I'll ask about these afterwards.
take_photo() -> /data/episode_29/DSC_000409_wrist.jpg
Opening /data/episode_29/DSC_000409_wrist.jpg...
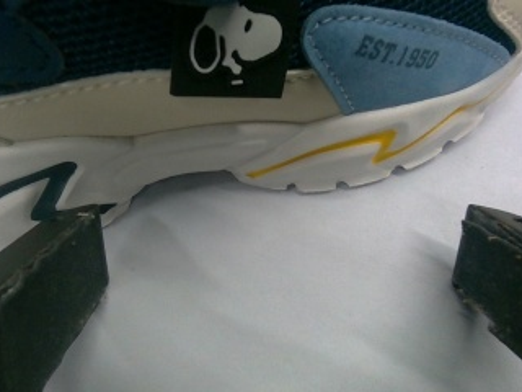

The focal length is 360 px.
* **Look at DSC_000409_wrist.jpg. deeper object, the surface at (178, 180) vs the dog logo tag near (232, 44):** the surface at (178, 180)
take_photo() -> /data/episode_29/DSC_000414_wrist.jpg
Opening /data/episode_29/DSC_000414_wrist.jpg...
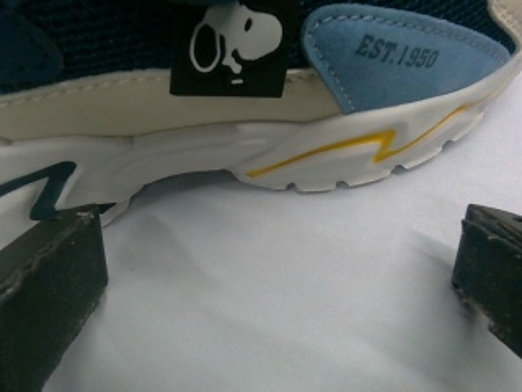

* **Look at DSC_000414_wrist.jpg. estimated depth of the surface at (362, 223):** 103mm
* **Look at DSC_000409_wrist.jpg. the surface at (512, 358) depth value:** 89mm
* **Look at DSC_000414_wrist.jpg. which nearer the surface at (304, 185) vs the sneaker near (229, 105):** the sneaker near (229, 105)
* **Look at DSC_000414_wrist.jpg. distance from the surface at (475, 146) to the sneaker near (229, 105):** 89mm
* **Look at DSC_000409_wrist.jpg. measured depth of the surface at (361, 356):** 88mm
